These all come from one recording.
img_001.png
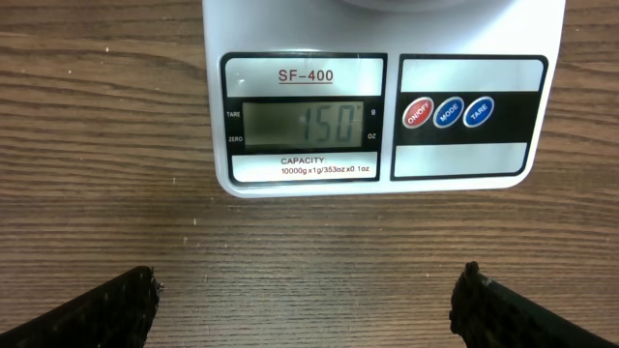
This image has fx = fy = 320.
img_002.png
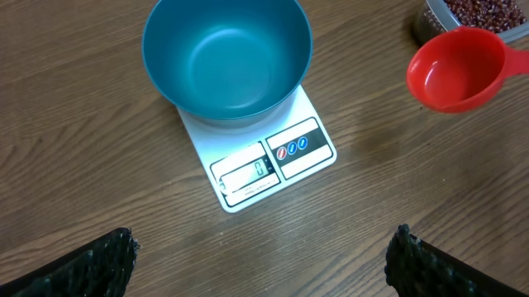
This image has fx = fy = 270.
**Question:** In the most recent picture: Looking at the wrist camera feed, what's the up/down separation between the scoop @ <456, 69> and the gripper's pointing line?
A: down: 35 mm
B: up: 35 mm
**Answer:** B: up: 35 mm

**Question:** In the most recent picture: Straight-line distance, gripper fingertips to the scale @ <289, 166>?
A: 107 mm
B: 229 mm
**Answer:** B: 229 mm

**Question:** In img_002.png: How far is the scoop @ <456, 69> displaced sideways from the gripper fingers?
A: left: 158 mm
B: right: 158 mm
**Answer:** B: right: 158 mm

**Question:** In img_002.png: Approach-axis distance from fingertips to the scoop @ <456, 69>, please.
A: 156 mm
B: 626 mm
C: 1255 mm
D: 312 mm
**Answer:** A: 156 mm

